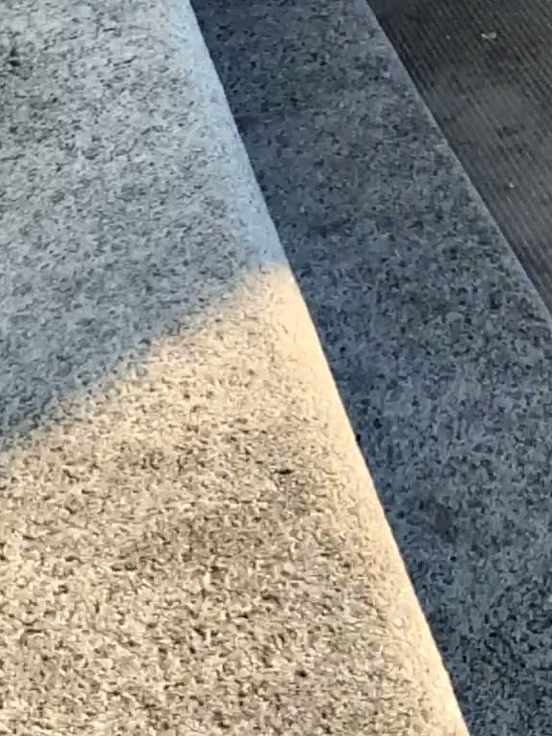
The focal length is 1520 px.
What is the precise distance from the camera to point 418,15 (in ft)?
9.86

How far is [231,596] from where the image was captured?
945 mm

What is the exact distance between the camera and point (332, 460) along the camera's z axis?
1.04 m

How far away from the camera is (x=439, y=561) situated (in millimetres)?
1697

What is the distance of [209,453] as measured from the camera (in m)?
1.05

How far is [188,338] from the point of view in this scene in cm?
116

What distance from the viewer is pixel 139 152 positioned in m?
1.37
